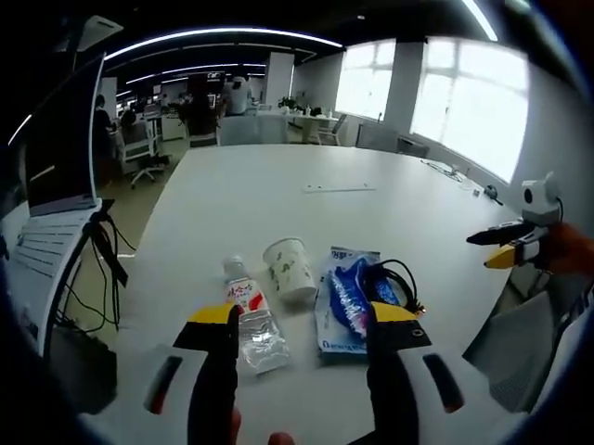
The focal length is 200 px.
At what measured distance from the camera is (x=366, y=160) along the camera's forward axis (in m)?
1.032

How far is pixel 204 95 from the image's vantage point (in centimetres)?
178.8

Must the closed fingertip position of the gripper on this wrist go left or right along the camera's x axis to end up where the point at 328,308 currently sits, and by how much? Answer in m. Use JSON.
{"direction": "right", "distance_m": 0.039}

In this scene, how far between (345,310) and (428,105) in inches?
123.92

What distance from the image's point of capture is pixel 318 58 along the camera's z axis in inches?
166.99

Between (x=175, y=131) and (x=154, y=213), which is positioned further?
(x=175, y=131)

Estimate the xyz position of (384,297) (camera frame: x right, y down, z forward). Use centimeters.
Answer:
(13.1, 12.2, 27.9)

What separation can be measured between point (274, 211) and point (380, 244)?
10.47 inches

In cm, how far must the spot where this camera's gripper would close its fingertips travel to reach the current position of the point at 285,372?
15.0

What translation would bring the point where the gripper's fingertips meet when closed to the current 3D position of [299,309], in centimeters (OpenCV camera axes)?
(-0.3, 7.9, 14.5)

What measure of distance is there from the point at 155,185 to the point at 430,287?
112.88 inches

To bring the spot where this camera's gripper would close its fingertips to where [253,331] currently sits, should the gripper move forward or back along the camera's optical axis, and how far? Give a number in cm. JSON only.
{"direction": "forward", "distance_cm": 8.4}

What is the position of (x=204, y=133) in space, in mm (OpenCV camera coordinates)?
(-1224, -1097, 2031)

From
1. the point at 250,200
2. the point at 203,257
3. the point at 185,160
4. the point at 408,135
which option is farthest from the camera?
the point at 408,135

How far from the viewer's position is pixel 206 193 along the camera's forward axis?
0.520m

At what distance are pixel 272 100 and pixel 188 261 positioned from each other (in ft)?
20.017

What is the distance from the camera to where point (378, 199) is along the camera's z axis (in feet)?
2.016

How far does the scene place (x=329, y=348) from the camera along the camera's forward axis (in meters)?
0.201

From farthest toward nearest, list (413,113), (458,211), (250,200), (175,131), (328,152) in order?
1. (175,131)
2. (413,113)
3. (328,152)
4. (458,211)
5. (250,200)

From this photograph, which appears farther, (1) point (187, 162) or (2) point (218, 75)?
(2) point (218, 75)

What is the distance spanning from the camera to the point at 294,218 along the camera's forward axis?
465 mm

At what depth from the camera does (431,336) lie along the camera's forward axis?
229 mm

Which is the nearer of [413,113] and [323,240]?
[323,240]

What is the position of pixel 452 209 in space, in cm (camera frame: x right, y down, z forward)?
(64.7, -5.4, 66.9)

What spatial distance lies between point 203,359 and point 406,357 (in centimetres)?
8.2

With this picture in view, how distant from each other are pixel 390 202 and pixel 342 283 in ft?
1.392

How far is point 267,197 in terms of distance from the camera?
53.3 cm
